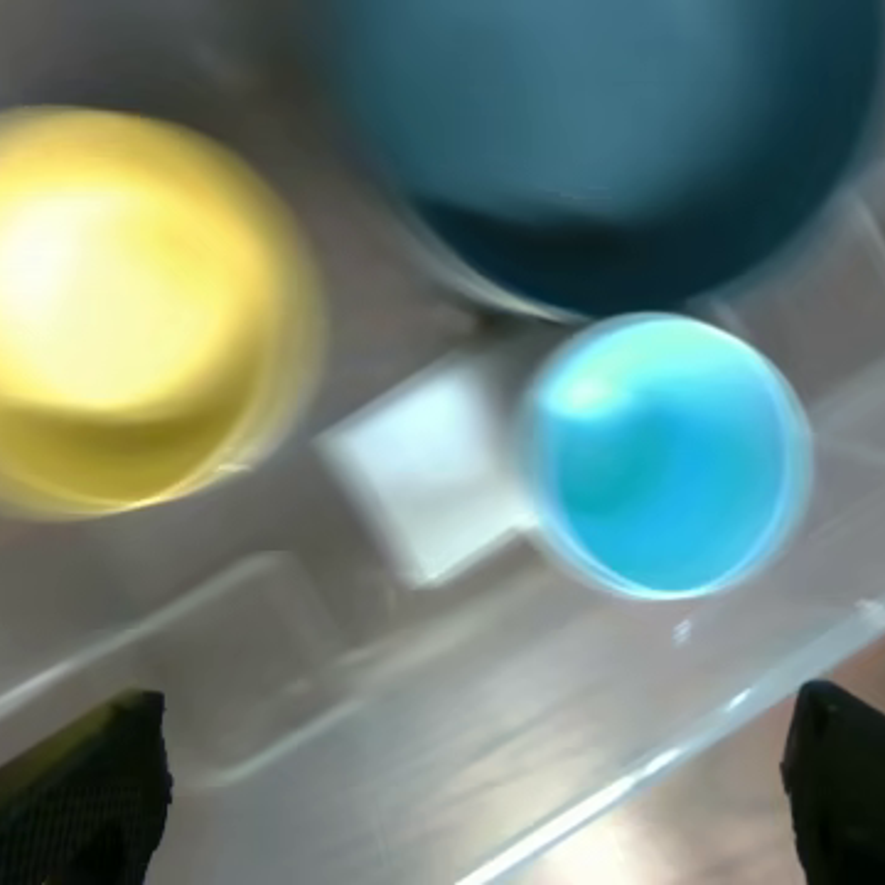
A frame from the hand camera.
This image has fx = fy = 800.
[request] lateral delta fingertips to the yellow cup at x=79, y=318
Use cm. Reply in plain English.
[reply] Lining my fingers up with the yellow cup at x=79, y=318 takes a sideways move of 13 centimeters left.
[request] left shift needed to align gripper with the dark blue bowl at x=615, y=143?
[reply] no
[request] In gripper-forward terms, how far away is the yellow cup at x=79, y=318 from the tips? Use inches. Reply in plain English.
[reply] To be level with the yellow cup at x=79, y=318, the gripper must still advance 8 inches.
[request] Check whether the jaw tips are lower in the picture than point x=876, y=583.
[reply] Yes.
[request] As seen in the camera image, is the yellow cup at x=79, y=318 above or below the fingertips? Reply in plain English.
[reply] The yellow cup at x=79, y=318 appears above the fingertips in the camera image.
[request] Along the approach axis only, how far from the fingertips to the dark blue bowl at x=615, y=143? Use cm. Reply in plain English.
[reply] In the pointing direction, the distance still to close between the jaws and the dark blue bowl at x=615, y=143 is 23 centimeters.
